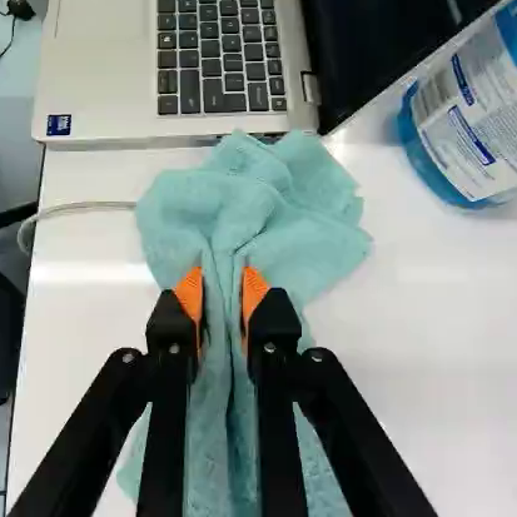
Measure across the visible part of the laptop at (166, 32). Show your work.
True span ≈ 22.0 cm
Opposite edges: (44, 32), (303, 32)
Span in the image = 303 - 44 = 259 px
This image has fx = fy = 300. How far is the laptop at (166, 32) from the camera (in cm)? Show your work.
Depth = focal length * true span / span in the image = 300 * 22.0 / 259 = 25.5 cm
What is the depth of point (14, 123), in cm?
109.6
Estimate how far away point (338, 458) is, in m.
0.101
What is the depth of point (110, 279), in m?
0.213
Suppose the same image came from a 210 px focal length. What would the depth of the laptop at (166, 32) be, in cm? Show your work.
Depth = focal length * true span / span in the image = 210 * 22.0 / 259 = 17.8 cm
